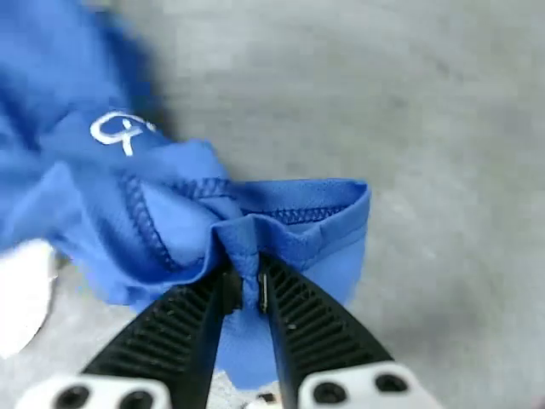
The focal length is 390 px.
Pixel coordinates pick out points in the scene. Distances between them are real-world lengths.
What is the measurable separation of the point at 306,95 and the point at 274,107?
0.020 meters

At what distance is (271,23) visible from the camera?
0.741ft

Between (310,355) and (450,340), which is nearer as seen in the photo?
(310,355)

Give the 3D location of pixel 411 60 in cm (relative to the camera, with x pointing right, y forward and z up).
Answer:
(8.8, 22.8, 8.2)

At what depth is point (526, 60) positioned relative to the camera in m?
0.225

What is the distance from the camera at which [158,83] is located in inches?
9.28

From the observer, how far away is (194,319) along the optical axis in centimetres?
9.8

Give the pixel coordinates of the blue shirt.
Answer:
(171, 212)

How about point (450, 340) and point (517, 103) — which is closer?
point (517, 103)

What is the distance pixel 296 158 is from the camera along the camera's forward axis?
0.244 metres

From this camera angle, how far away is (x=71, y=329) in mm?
279

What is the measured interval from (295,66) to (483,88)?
0.367 feet

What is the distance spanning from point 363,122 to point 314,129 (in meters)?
0.030

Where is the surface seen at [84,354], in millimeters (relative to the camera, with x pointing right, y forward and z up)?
(-130, 284, -113)

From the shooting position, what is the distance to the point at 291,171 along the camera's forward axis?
0.808 ft

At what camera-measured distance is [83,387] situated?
0.073 meters

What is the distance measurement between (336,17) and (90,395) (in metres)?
0.221

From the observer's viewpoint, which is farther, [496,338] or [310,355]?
[496,338]
